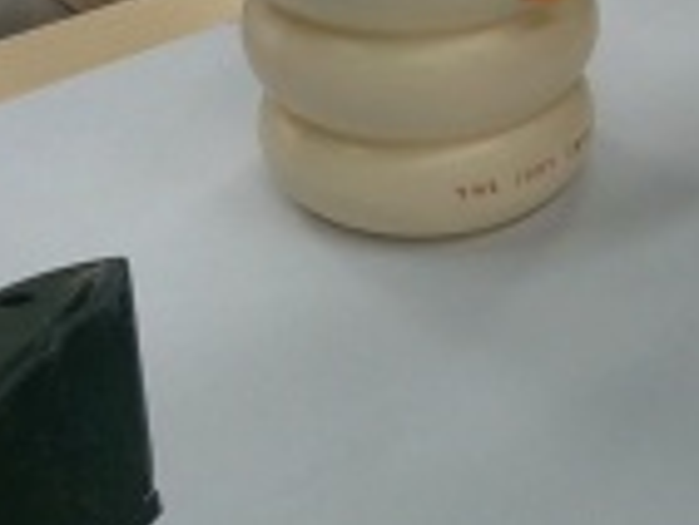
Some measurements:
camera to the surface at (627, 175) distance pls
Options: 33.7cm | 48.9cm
33.7cm
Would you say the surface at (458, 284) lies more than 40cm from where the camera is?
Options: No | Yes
No
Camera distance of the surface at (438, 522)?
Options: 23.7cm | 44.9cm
23.7cm
